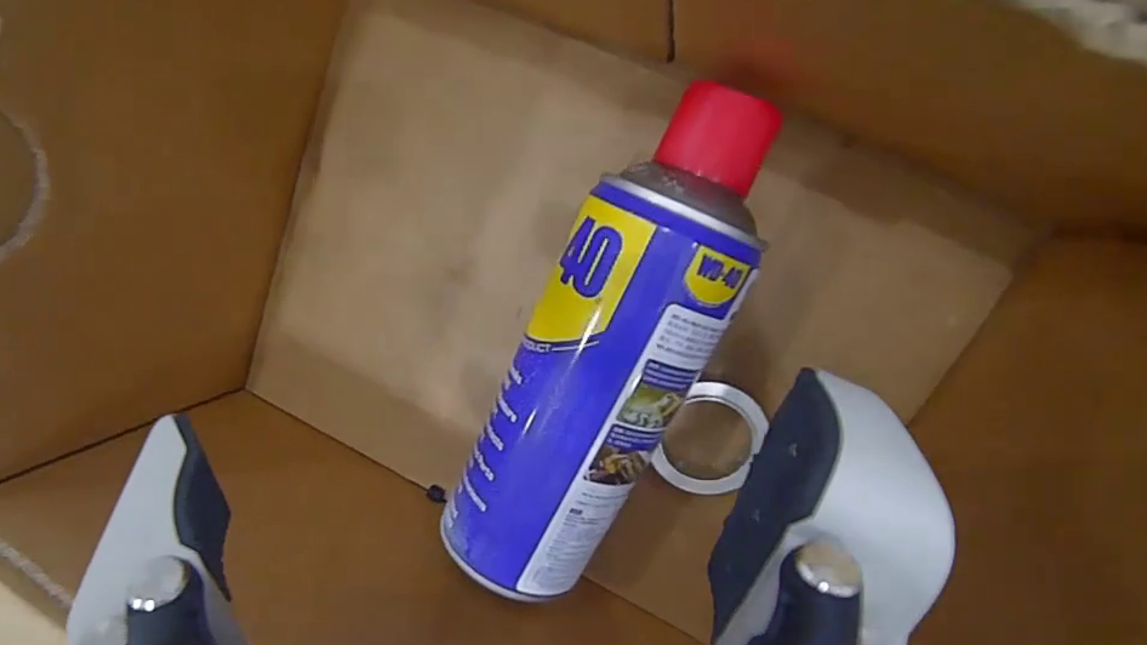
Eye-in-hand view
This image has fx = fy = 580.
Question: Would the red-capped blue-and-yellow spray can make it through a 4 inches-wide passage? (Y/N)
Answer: Y

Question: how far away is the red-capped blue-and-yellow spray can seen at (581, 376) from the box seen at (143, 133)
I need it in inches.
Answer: ~6.6 inches

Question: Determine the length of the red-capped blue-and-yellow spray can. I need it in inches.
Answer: ~7.5 inches

